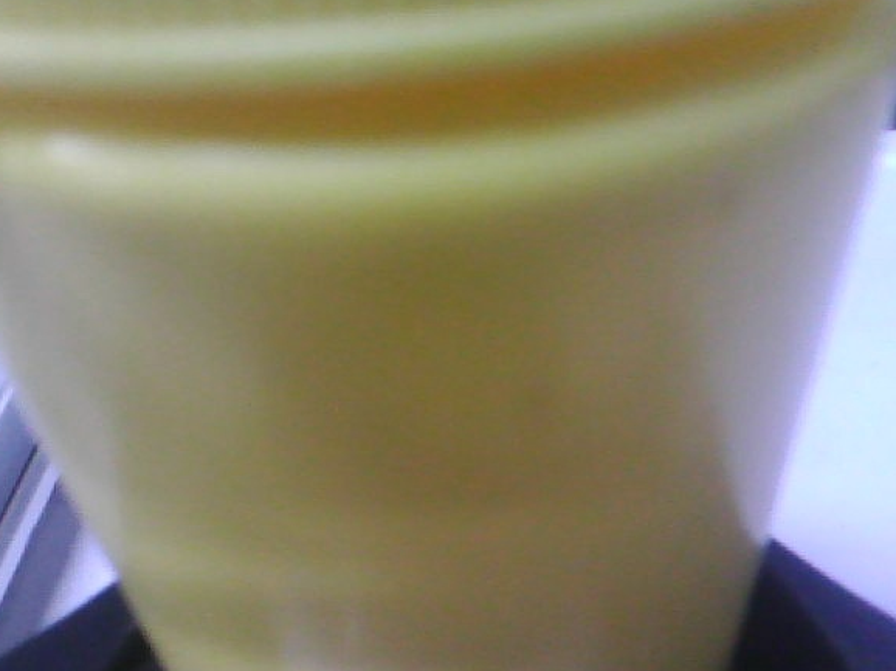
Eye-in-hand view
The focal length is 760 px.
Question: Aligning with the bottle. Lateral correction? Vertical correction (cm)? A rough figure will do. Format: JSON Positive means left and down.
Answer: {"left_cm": 1, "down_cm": -5}

